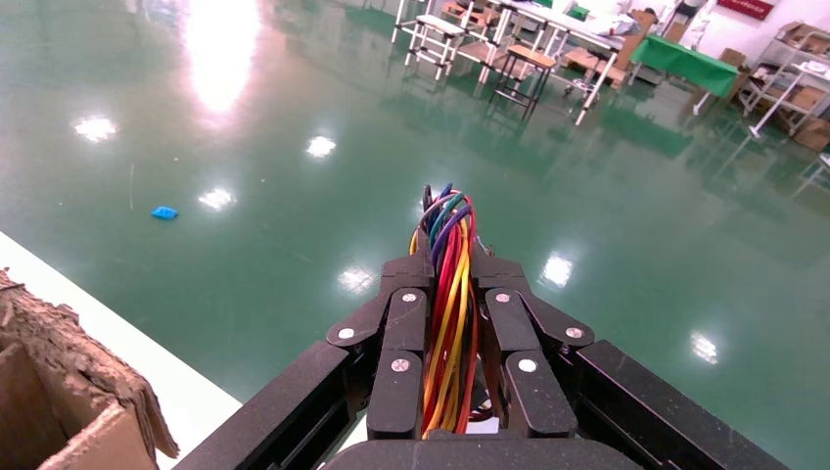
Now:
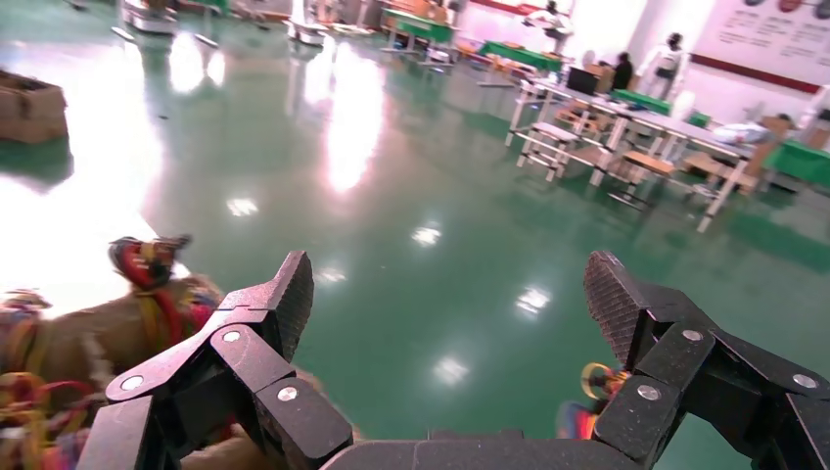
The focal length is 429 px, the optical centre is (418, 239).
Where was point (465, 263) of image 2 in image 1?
[357, 171]
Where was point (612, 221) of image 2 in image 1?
[499, 119]
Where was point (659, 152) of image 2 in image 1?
[541, 46]
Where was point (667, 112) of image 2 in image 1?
[549, 3]
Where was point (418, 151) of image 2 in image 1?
[296, 51]
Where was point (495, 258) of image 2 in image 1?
[388, 163]
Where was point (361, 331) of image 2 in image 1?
[249, 251]
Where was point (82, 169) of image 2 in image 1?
out of view
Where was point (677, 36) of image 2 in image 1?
out of view
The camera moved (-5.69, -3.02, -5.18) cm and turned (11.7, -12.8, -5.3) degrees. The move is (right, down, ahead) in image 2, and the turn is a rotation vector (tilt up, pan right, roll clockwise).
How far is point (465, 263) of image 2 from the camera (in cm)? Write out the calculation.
Match in image 1: (357, 171)
Lens distortion: small
Without the rotation = (357, 171) rotated by (-11.7, 12.8, 5.3) degrees = (456, 259)
Parallax in x = 456 - 465 = -9 px, too small to triangulate
Depth ≈ 237.4 cm
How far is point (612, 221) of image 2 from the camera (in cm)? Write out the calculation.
Match in image 1: (499, 119)
Lens distortion: small
Without the rotation = (499, 119) rotated by (-11.7, 12.8, 5.3) degrees = (607, 217)
Parallax in x = 607 - 612 = -5 px, too small to triangulate
Depth ≈ 343.4 cm
